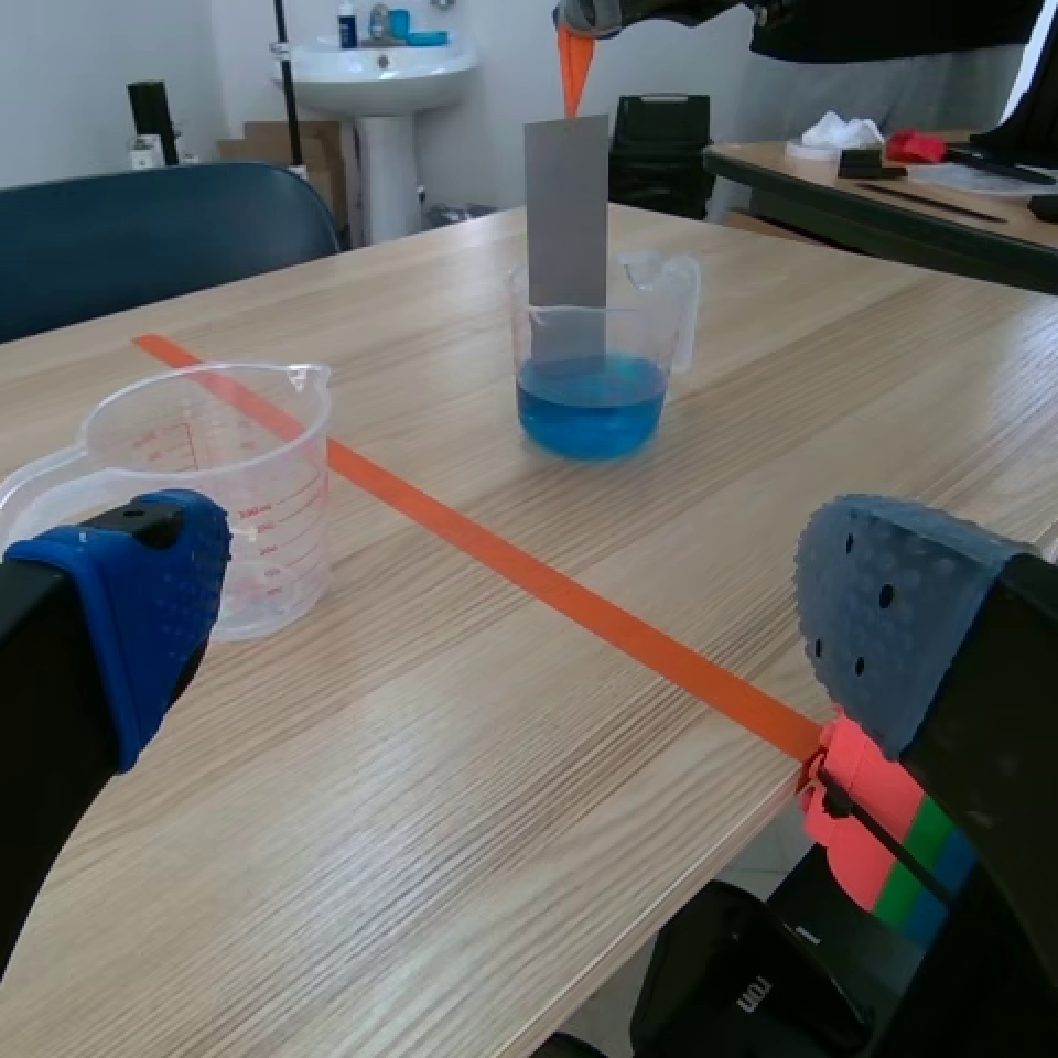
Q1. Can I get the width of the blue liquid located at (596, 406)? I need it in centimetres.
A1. roughly 7.3 cm

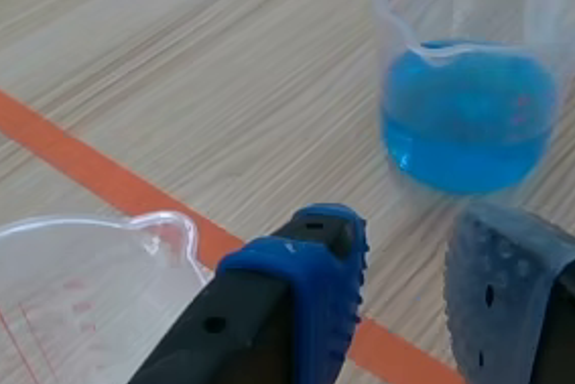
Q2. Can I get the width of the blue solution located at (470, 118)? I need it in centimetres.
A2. roughly 7.1 cm

